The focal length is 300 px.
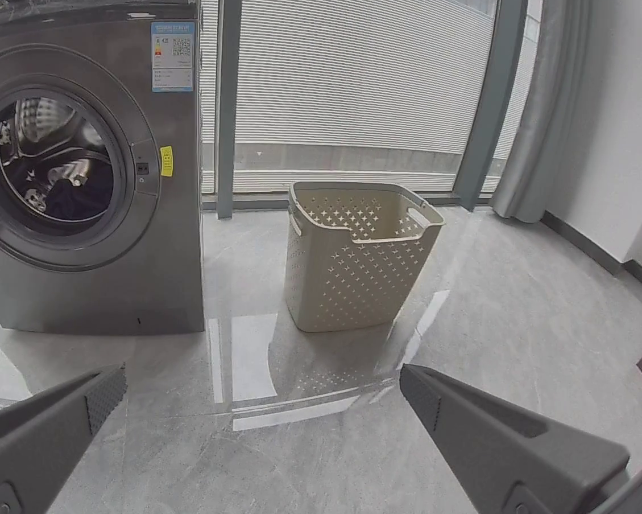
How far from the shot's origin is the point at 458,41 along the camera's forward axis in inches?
48.80

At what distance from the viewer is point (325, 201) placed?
855 millimetres

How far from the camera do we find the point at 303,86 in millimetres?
1120

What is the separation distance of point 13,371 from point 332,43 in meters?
1.550

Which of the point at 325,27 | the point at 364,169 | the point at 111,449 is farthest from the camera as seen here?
the point at 364,169

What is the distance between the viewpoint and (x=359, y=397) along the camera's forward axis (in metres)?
0.696

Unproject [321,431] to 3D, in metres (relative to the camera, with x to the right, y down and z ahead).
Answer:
(0.013, 0.378, 0.608)

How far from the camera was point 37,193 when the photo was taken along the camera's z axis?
40.5 cm

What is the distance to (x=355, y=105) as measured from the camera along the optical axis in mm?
1261

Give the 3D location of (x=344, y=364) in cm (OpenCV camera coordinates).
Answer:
(6.7, 27.9, 76.6)

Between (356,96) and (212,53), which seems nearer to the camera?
(212,53)

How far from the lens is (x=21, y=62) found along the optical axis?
245 mm

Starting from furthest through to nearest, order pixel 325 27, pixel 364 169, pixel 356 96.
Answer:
pixel 364 169
pixel 356 96
pixel 325 27

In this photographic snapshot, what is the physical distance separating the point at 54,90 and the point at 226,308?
690 millimetres

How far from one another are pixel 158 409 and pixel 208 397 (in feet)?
0.374

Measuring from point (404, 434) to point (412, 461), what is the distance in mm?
66

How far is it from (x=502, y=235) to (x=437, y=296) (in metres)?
0.861

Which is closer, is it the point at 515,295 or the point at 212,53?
the point at 212,53

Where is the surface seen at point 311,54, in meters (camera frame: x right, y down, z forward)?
(-0.008, -0.818, 1.042)

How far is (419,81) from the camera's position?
4.273ft

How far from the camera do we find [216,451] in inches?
20.41

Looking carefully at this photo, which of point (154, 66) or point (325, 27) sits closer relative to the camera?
point (154, 66)

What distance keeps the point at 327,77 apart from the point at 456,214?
1.092 metres
